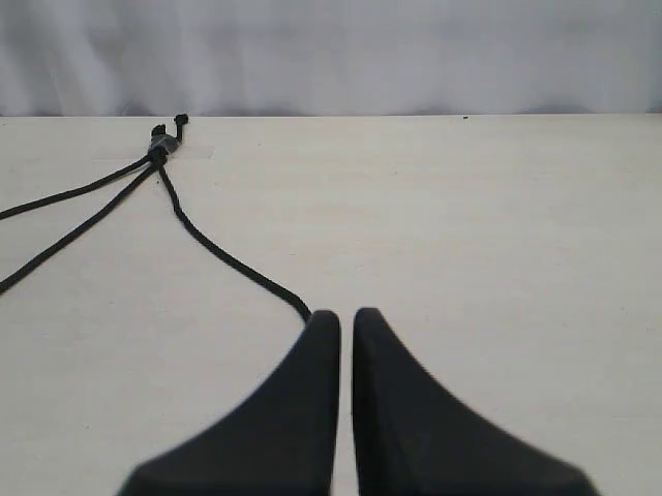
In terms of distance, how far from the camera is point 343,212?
50.4cm

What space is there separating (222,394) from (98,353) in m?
0.10

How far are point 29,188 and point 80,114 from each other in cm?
20.9

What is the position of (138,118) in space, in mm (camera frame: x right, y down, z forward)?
(-265, -151, 710)

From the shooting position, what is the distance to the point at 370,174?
56.9cm

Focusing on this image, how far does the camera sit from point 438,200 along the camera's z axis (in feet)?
1.71

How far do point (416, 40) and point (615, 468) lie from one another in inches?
20.60

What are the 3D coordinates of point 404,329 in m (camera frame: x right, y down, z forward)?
(0.055, 0.075, 0.375)

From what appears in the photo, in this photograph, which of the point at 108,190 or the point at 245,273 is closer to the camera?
the point at 245,273

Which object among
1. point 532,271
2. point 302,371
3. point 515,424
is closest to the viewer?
point 302,371

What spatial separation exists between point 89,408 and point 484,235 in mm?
345

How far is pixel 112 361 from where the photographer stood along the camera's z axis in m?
0.35

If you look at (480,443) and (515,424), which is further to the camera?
(515,424)

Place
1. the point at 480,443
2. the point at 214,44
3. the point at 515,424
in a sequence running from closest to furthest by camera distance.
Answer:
the point at 480,443 → the point at 515,424 → the point at 214,44

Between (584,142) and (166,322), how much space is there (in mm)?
526

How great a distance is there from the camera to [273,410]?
0.239ft

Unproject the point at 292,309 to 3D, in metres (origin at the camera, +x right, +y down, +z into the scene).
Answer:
(-0.029, 0.064, 0.393)

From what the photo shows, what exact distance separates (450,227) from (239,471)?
44.4 centimetres

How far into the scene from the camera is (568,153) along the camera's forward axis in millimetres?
603

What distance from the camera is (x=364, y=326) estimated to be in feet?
0.35

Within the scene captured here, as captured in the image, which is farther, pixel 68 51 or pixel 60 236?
pixel 68 51

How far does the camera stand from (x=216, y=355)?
35.7 centimetres

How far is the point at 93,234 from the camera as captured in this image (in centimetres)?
48.1
